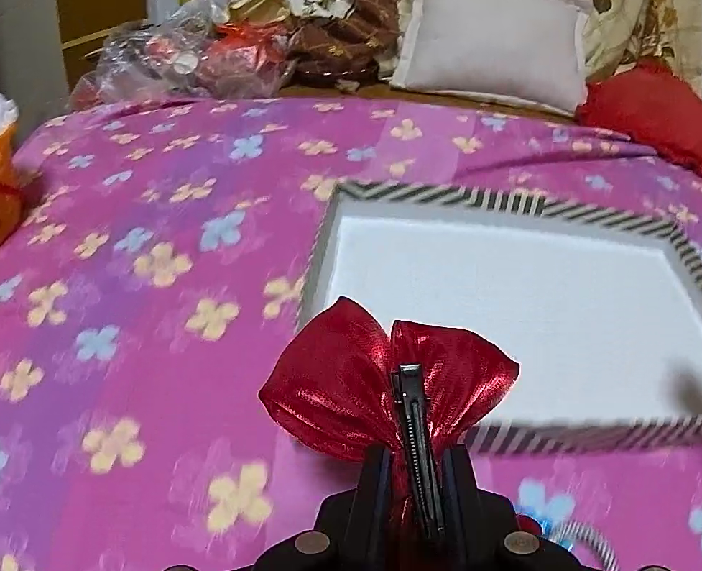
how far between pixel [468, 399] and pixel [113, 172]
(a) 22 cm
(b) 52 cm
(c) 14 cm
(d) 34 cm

b

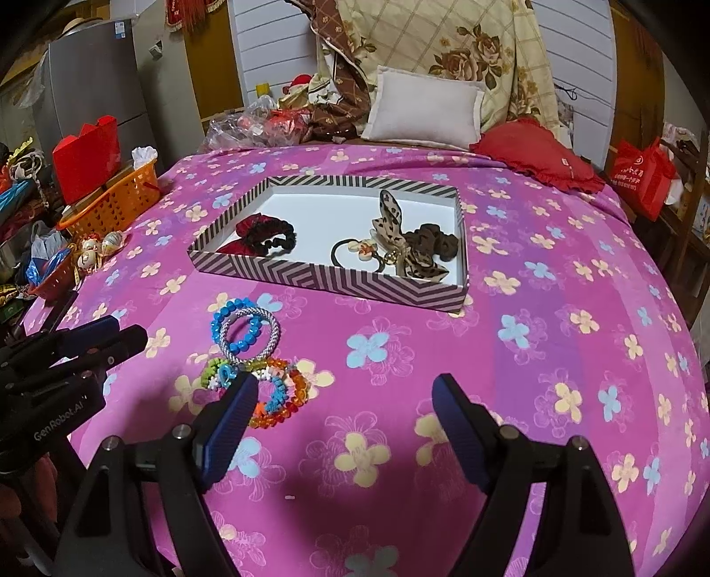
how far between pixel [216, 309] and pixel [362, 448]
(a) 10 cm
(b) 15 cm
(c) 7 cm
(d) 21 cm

d

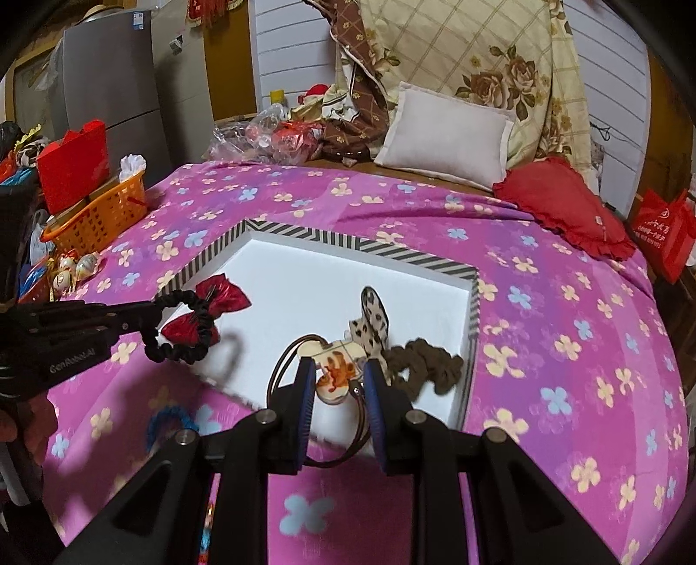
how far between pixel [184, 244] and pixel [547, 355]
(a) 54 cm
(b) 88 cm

a

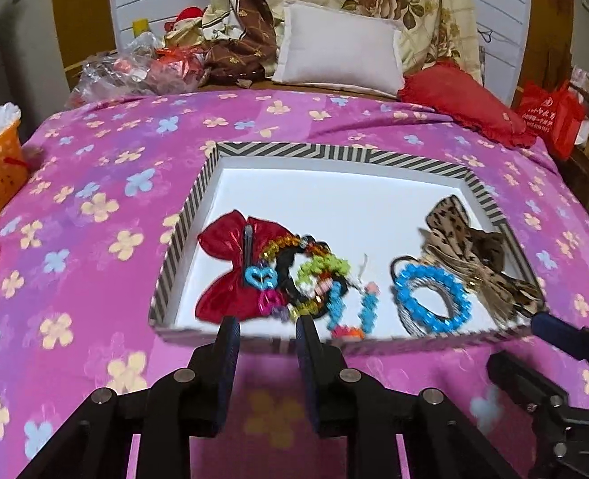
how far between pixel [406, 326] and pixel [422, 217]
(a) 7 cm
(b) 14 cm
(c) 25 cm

b

